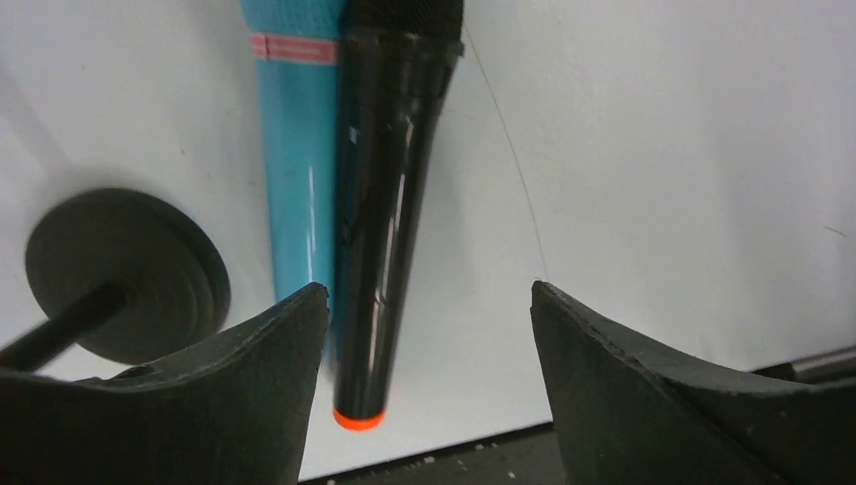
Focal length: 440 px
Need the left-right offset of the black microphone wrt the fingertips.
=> Left 10 millimeters
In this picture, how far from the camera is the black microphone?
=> 158 millimeters
